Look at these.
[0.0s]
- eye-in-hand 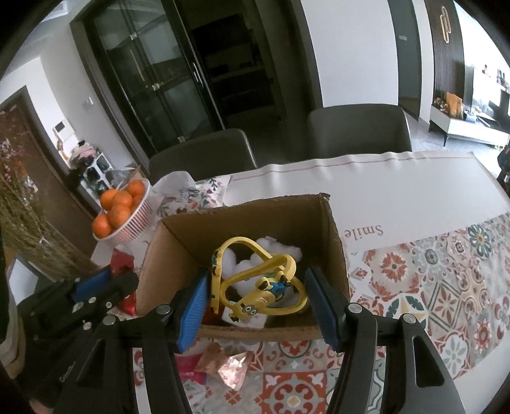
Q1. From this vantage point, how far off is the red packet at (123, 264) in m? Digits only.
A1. 0.129

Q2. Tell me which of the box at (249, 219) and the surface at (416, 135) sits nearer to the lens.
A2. box at (249, 219)

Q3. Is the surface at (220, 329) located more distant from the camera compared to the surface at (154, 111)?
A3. No.

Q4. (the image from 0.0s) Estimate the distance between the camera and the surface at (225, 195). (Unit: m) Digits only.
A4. 0.504

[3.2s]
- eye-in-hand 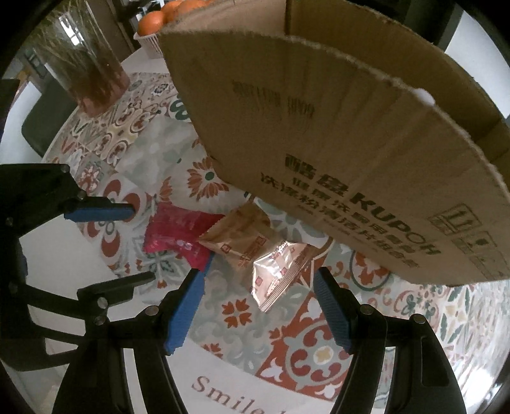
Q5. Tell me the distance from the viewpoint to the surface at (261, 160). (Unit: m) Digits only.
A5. 0.109

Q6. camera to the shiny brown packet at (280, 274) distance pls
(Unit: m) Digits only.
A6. 0.142

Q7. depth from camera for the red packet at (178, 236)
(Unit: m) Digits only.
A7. 0.150

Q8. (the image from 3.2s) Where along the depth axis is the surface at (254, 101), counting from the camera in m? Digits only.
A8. 0.065

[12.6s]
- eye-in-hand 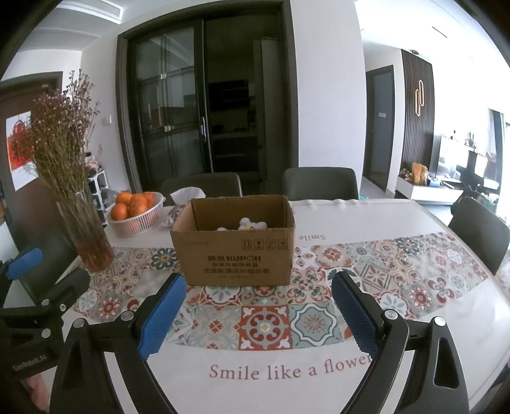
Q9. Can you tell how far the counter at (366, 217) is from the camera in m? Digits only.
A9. 0.649

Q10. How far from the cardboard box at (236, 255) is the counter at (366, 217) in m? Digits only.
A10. 0.533

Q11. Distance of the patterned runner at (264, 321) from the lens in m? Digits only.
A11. 0.334

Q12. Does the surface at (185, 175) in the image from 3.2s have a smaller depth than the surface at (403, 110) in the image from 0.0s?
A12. Yes.

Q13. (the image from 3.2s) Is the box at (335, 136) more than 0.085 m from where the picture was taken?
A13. No.

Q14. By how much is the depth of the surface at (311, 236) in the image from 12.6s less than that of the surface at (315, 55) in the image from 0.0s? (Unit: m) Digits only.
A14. 0.248

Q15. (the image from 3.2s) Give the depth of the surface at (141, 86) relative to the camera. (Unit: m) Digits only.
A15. 0.255

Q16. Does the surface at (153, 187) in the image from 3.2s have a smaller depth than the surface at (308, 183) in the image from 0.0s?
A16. Yes.

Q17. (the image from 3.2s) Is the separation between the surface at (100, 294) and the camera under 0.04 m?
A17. No.

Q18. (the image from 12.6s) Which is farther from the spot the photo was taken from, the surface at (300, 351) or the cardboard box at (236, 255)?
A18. cardboard box at (236, 255)

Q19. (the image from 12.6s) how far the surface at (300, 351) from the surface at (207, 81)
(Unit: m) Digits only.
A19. 1.783

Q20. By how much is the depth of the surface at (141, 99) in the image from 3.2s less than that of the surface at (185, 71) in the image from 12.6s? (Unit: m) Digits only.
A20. 0.973

